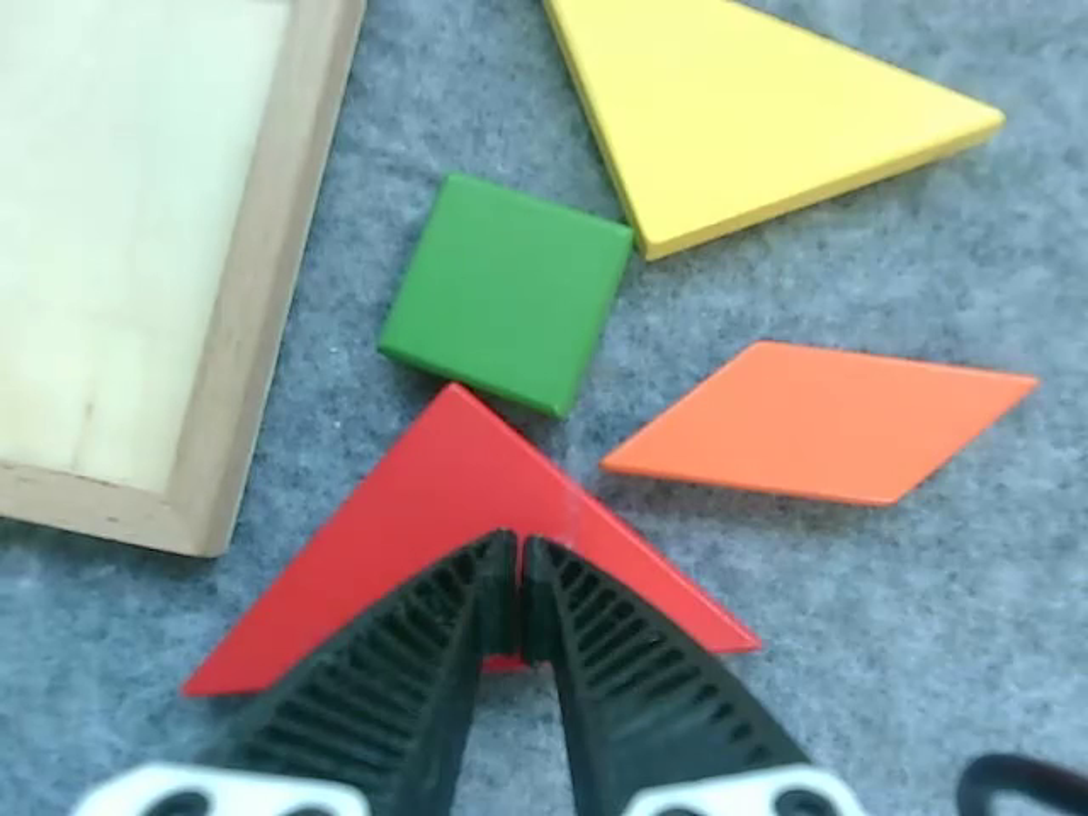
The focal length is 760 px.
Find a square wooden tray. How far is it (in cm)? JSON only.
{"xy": [257, 339], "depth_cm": 13.2}
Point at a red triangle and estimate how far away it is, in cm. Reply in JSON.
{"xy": [381, 570], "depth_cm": 12.7}
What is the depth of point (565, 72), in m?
0.148
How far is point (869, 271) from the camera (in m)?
0.143
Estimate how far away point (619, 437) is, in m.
0.139
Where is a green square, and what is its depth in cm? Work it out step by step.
Location: (507, 293)
Endpoints: (411, 256), (604, 327)
Apparent span = sqrt((604 - 411)^2 + (327 - 256)^2) = 206 px
True span: about 3.6 cm
Depth = focal length * true span / apparent span = 760 * 3.6 / 206 = 13.3 cm
